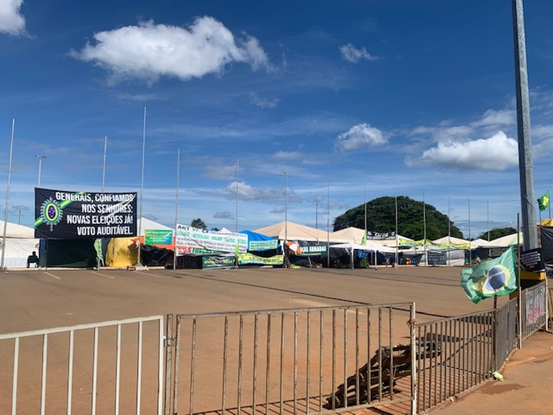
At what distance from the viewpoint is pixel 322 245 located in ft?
145

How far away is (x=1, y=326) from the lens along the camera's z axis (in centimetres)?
1001

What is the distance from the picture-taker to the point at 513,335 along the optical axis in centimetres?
841

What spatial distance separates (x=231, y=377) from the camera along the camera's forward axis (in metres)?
6.62

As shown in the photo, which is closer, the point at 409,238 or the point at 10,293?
the point at 10,293

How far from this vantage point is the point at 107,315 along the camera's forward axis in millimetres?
11789

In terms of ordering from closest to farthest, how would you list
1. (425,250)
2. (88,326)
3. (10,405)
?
(88,326) → (10,405) → (425,250)

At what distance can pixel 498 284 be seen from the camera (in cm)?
770

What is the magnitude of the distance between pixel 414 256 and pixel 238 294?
42.5 metres

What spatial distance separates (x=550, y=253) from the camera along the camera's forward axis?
1209 centimetres

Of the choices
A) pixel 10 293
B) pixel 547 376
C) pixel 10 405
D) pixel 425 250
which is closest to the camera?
pixel 10 405

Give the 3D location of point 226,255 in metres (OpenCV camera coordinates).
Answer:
(-3.94, 3.77, 36.44)

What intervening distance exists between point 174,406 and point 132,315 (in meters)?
8.14

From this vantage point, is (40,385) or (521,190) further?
(521,190)

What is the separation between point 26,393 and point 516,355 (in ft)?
25.6

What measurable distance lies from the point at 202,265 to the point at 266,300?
20.2m

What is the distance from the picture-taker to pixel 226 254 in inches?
1447

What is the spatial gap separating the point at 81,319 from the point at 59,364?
4385mm

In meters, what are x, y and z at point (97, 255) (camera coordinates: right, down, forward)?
(-12.44, 3.34, 32.28)

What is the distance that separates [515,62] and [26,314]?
1331 cm

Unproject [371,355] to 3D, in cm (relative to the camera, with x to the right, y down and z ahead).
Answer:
(161, 252, 791)

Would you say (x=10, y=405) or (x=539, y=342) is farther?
(x=539, y=342)

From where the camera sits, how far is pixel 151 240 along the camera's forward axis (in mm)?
34156
